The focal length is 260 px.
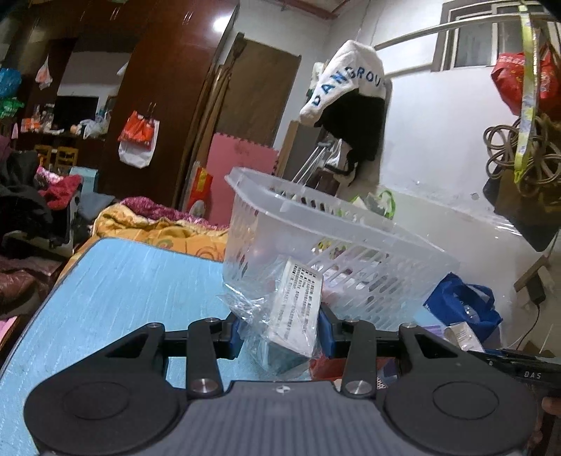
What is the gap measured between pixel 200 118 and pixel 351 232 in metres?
2.491

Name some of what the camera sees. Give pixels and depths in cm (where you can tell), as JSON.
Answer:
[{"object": "clear slotted plastic basket", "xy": [336, 239]}, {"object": "white label", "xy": [294, 309], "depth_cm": 13.4}, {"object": "blue table", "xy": [133, 288], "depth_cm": 22.0}]

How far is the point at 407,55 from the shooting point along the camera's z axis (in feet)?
3.497

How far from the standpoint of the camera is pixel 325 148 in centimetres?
174.7

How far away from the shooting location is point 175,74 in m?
1.739

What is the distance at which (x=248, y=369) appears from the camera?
186 mm

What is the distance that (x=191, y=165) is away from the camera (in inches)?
90.53

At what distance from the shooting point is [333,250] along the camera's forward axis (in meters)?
0.190

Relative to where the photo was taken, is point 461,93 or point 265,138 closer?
point 461,93

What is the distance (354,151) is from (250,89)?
176.7cm

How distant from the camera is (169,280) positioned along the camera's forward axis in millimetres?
258

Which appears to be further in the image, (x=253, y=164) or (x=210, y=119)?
(x=253, y=164)

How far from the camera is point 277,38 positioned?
7.259 ft

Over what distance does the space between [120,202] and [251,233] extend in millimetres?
1256

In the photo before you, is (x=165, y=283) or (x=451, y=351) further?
(x=165, y=283)

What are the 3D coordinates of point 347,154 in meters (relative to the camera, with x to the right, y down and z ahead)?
(0.353, -0.506, 1.292)

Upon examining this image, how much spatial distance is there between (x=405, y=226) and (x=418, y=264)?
0.904 m

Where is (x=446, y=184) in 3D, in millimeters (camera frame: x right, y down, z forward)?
(646, -253, 848)
